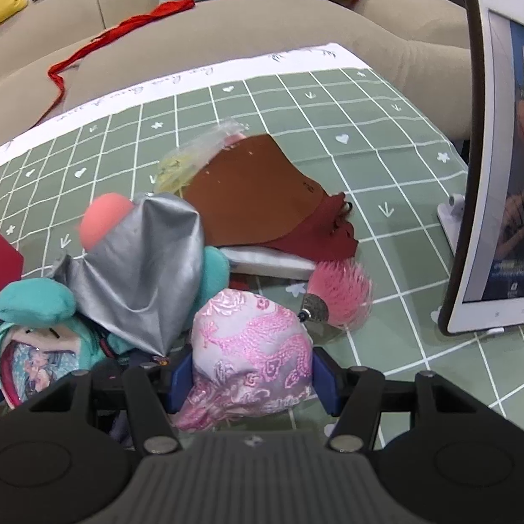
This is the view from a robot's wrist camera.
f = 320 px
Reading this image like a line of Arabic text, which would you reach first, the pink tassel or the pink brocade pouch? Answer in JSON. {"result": "the pink tassel"}
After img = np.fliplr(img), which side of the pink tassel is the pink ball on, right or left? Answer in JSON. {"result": "right"}
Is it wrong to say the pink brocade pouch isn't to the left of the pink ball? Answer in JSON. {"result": "no"}
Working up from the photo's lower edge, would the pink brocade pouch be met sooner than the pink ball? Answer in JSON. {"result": "yes"}
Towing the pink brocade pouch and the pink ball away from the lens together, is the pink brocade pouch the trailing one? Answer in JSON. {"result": "yes"}
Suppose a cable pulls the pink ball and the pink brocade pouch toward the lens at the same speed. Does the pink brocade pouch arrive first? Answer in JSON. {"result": "yes"}
